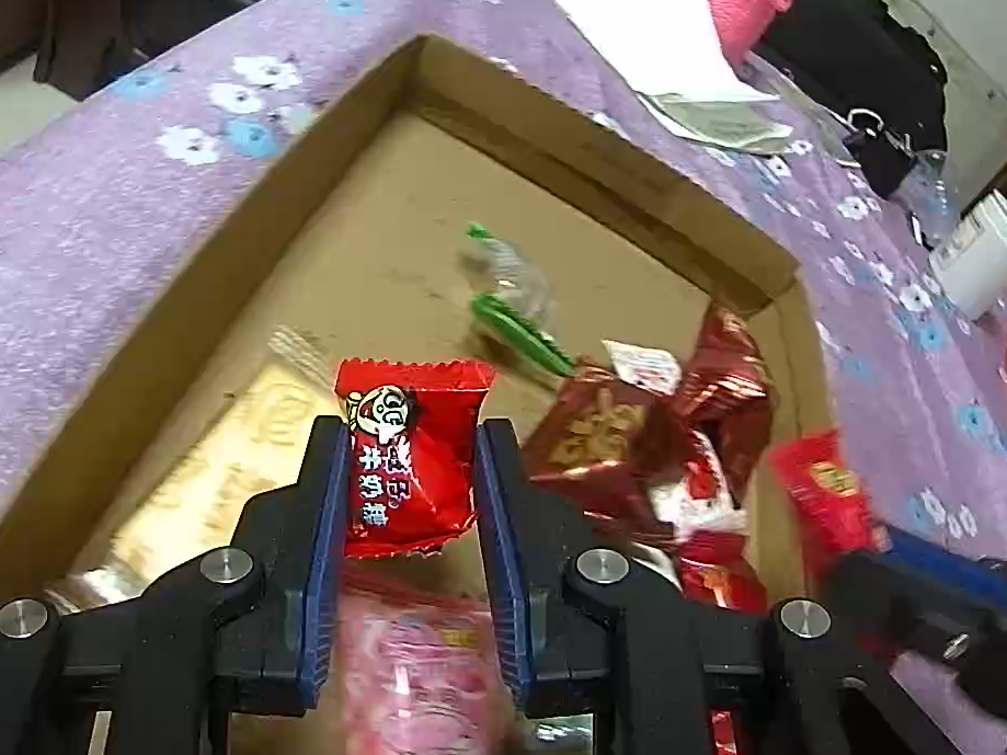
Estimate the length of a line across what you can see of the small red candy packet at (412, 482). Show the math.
Physical span ≈ 3.5 cm
Opposite edges: (412, 555), (414, 363)
Apparent span = √((414 − 412)² + (555 − 363)²) = 192 px
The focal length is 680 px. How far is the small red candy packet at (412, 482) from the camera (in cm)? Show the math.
Depth = focal length × physical span / apparent span = 680 × 3.5 / 192 = 12.4 cm
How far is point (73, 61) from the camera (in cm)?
123.2
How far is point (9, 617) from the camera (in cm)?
6.5
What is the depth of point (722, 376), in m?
0.208
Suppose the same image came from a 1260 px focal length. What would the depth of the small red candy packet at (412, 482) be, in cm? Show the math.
Depth = focal length × physical span / apparent span = 1260 × 3.5 / 192 = 23.0 cm
